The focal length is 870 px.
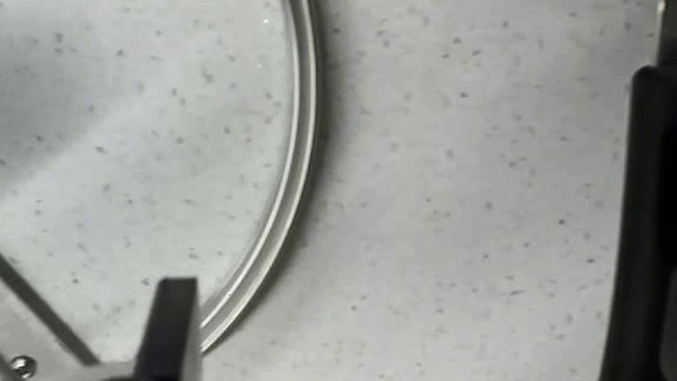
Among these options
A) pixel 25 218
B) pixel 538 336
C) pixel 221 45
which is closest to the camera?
pixel 221 45

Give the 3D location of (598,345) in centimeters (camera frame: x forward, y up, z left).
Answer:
(34.0, -6.0, -9.9)

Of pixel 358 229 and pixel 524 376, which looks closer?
pixel 358 229

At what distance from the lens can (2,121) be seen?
30.3 cm

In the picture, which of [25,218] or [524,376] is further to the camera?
[524,376]

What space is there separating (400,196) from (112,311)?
12.0 cm

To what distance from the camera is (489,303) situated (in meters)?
0.333

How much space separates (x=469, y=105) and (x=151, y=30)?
0.113 metres

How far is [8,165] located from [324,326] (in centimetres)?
13.3

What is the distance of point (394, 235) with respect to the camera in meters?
0.322

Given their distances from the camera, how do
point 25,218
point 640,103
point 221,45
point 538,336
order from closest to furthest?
point 640,103, point 221,45, point 25,218, point 538,336

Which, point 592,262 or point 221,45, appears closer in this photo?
point 221,45

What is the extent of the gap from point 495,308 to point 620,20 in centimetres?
11.2

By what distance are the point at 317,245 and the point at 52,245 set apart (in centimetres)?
10.0

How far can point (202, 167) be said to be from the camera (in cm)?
31.1

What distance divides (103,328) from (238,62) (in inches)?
4.69

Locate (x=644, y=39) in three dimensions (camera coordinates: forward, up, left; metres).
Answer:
(0.299, 0.050, -0.101)

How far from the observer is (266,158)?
310mm

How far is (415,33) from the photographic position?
0.972 feet

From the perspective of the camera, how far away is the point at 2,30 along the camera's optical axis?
11.49 inches

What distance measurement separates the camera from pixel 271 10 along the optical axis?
292mm

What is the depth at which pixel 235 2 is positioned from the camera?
11.44 inches

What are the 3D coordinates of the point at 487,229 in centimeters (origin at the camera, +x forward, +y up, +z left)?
(32.2, -1.5, -5.4)
